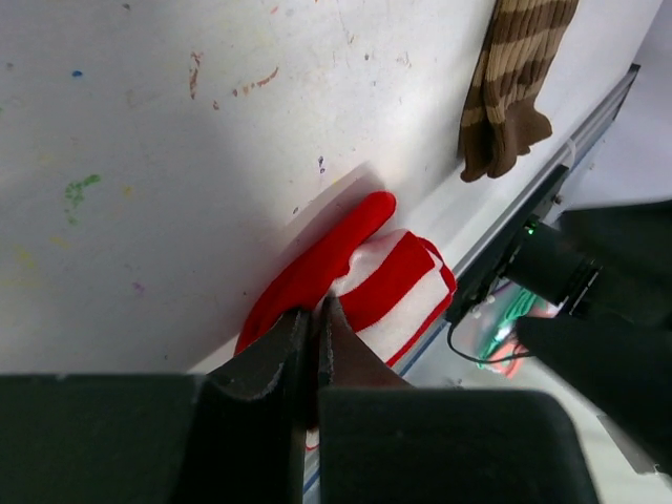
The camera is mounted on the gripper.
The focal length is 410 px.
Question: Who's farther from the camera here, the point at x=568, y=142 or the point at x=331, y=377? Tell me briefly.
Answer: Probably the point at x=568, y=142.

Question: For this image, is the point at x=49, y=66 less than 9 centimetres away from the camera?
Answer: Yes

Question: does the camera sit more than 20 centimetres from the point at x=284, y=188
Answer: No

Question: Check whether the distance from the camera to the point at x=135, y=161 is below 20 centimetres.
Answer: Yes

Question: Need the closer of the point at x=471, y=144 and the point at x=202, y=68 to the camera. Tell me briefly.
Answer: the point at x=202, y=68

